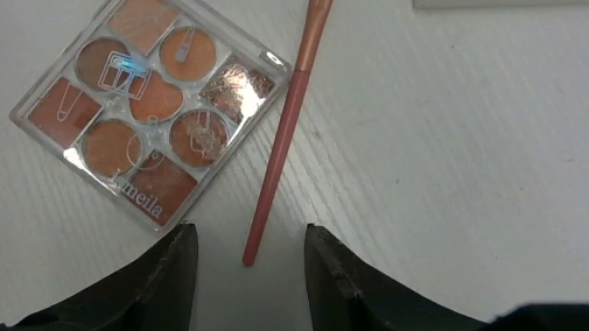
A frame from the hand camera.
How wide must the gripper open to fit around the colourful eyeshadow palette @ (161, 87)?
About 0.07 m.

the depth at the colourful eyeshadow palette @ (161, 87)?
About 0.15 m.

